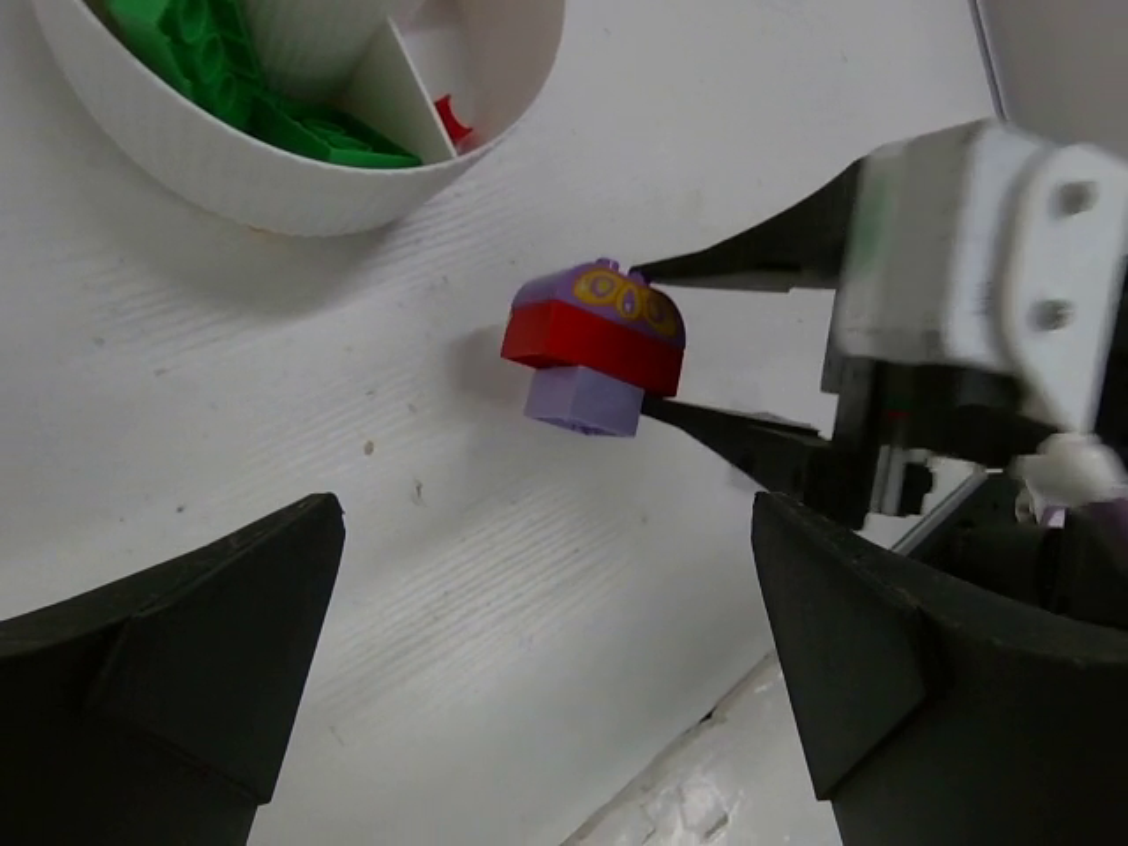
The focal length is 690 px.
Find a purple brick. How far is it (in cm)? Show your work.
Position in the image: (582, 400)
Opposite edges: (531, 385), (639, 417)
Size in pixels = sqrt((639 - 531)**2 + (417 - 385)**2) = 113 px
Real size ~ 4.3 cm
Distance = focal length * real size / size in pixels = 690 * 4.3 / 113 = 26.3 cm
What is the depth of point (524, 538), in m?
0.316
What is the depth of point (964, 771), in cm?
7.0
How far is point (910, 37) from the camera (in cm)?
49.0
